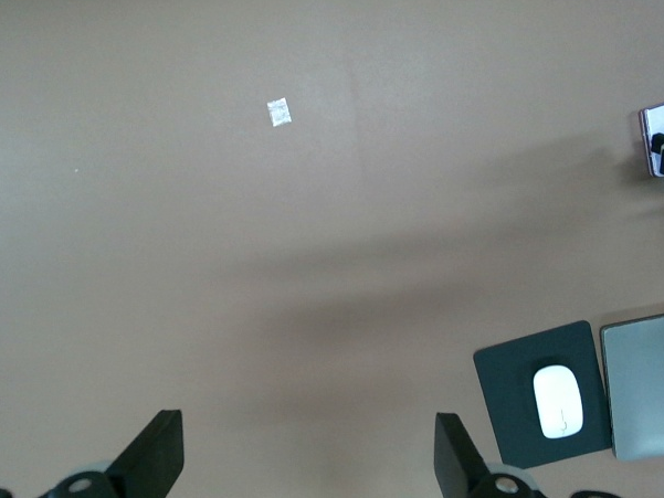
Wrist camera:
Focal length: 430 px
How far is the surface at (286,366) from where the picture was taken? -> Approximately 605 mm
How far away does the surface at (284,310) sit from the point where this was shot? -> Approximately 588 mm
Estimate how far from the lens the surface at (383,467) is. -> Approximately 630 mm
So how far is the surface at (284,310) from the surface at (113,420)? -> Approximately 321 mm
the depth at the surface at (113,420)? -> Approximately 638 mm
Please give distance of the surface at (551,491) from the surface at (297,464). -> Approximately 382 mm
